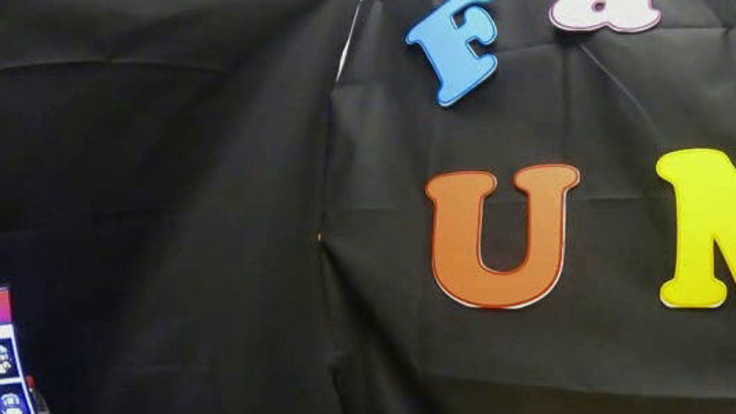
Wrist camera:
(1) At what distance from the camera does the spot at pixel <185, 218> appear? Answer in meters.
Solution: Estimated at 0.754 meters.
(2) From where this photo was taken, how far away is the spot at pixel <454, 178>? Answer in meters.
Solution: Depth: 0.799 meters.
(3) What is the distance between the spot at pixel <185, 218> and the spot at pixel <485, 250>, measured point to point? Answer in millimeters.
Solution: ~539 millimeters
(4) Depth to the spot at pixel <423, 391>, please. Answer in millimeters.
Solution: The spot at pixel <423, 391> sits about 759 millimeters away.
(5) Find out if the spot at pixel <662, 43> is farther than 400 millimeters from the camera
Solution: Yes
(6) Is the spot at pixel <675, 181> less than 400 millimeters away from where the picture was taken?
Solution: No
